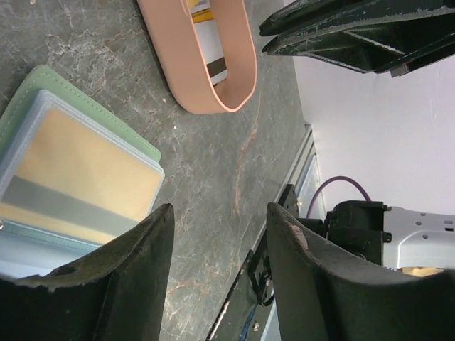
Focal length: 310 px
How far does the hand need to go straight ahead to be even with the pinkish-brown tray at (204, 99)? A rough figure will do. Tell me briefly. 12cm from the fingertips.
aim check on the pinkish-brown tray, tolerance 1.2cm no
